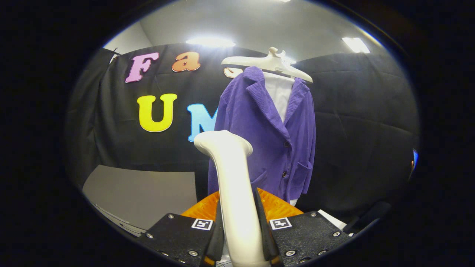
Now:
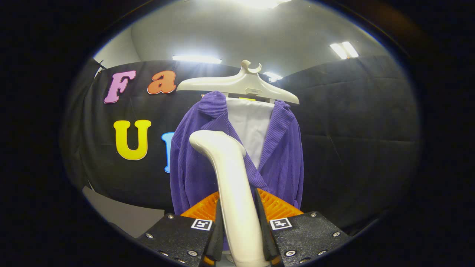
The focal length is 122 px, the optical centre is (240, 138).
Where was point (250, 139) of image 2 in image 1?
[278, 101]
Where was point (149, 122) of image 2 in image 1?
[175, 95]
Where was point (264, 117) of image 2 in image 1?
[287, 87]
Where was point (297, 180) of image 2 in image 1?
[310, 140]
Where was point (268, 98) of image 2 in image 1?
[289, 75]
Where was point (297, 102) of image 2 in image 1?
[311, 81]
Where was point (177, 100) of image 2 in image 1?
[202, 76]
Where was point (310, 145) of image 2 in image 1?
[321, 121]
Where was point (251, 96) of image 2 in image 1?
[277, 72]
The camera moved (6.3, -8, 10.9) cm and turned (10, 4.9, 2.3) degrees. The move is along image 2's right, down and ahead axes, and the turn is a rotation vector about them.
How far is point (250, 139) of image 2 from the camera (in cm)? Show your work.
In image 1: (278, 101)
Lens distortion: too large to triangulate
Estimated depth ≈ 29.3 cm
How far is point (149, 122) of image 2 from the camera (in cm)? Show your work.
In image 1: (175, 95)
Lens distortion: too large to triangulate
Estimated depth ≈ 66.8 cm
